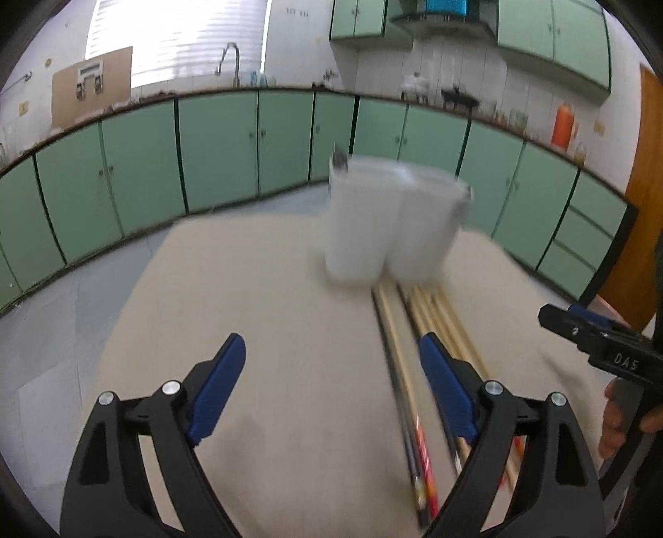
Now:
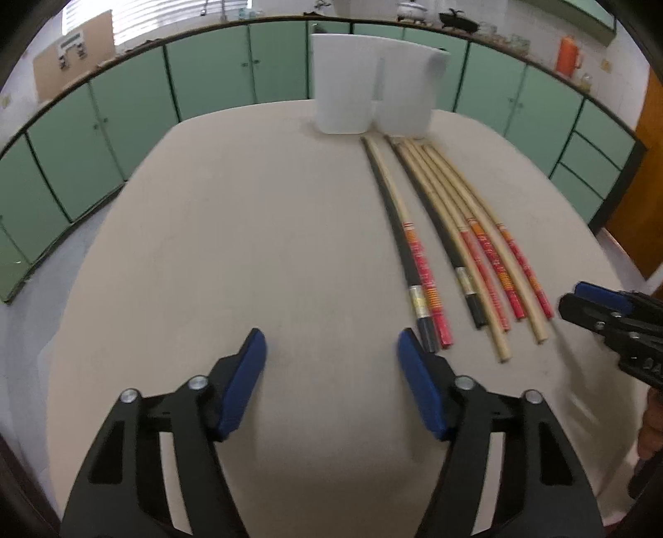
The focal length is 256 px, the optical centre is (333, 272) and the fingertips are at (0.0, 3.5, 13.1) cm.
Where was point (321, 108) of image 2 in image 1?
[334, 256]
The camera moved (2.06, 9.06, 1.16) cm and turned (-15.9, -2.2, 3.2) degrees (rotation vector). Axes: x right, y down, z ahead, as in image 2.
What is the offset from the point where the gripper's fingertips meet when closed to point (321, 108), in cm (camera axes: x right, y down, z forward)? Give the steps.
Same point in image 1: (334, 256)
Lens distortion: too large to triangulate
Depth by eye ≈ 24.1 cm
Right of the camera ≈ -1.3 cm
Down from the camera ≈ -18.2 cm
Offset = (right, down, depth) - fingertips = (-1.3, -18.2, 24.1) - (0.0, 3.5, 13.1) = (-1.3, -21.7, 11.0) cm
Between the fingers? no
